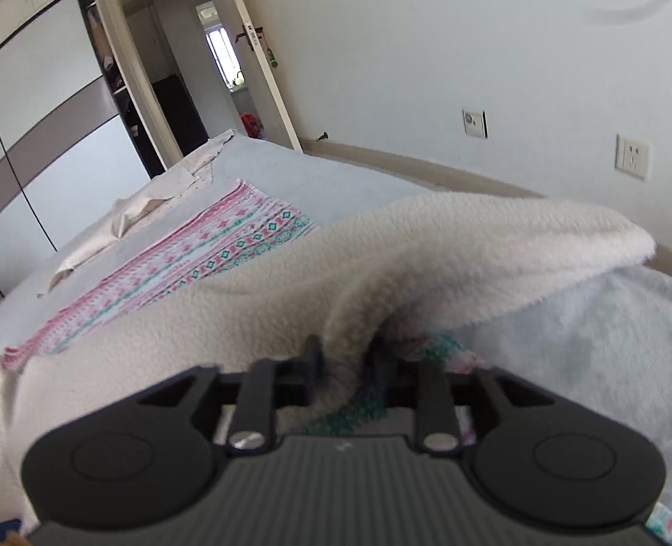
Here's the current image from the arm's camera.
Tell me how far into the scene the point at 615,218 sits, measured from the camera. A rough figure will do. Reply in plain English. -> From where the picture was taken, the point at 615,218 is about 0.13 m away.
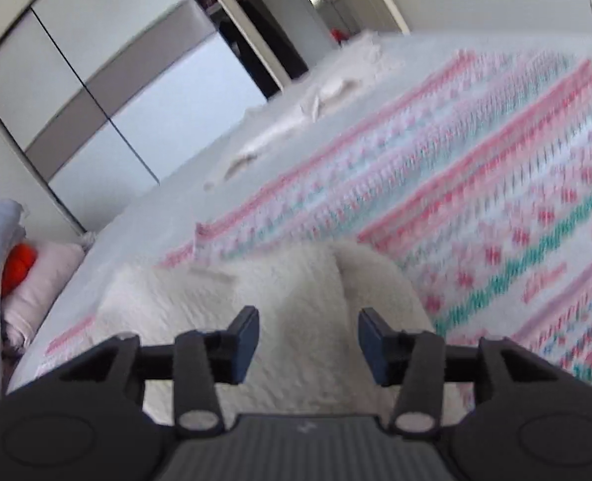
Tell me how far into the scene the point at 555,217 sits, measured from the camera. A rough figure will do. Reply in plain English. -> From where the picture was taken, the point at 555,217 is about 0.22 m away.
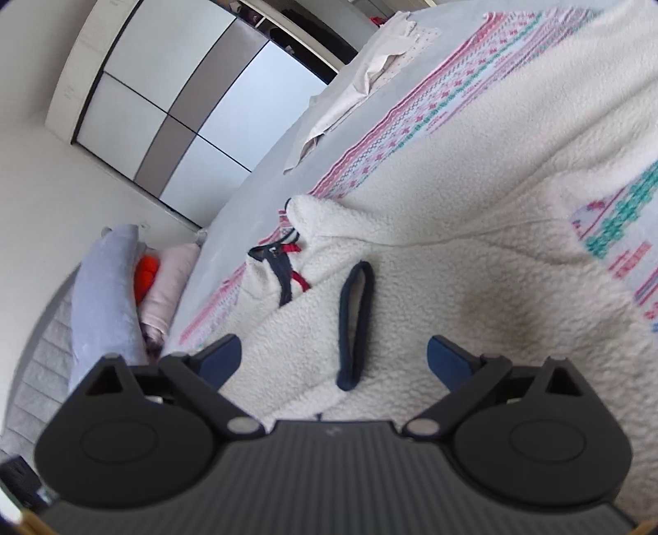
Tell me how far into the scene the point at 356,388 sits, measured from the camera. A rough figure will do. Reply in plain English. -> From where the picture was taken, the point at 356,388 is about 0.20 m away.
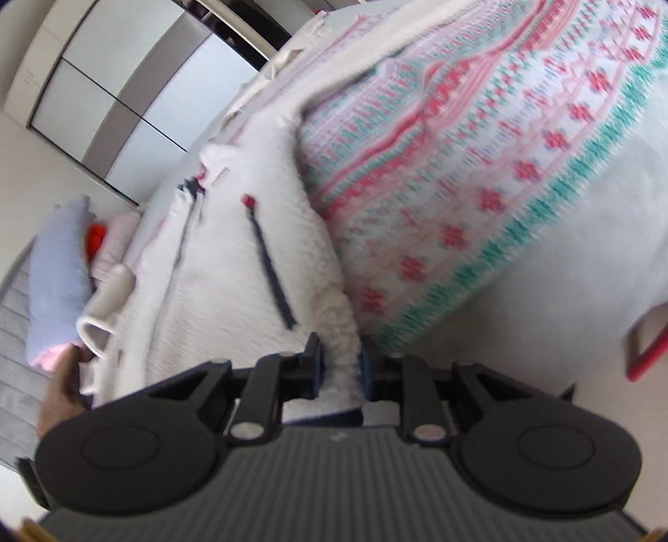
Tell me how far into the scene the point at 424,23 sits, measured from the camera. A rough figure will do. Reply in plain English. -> From where the picture was taken, the point at 424,23 is about 0.29 m away.
